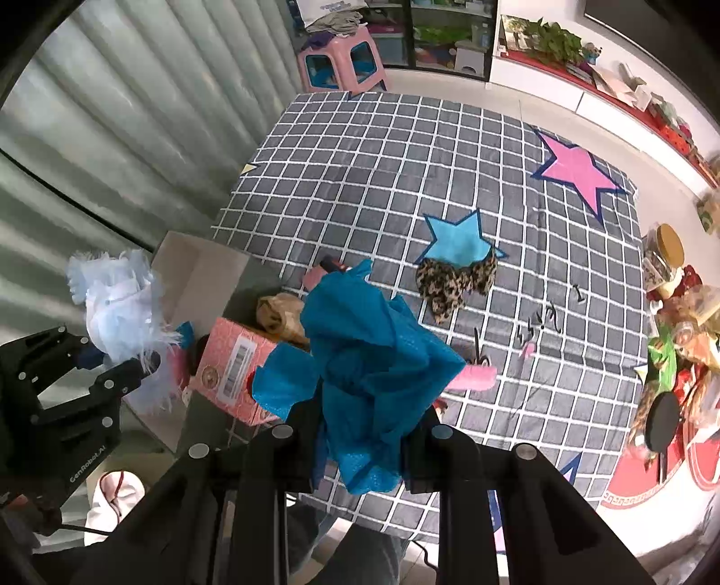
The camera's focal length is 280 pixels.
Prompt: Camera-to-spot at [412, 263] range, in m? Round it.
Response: 0.38

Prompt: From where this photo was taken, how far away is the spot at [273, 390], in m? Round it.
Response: 0.12

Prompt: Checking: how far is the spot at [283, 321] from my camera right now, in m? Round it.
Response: 0.32

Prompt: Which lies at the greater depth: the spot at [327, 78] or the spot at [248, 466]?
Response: spot at [327, 78]

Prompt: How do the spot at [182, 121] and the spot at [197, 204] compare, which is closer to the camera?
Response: spot at [182, 121]

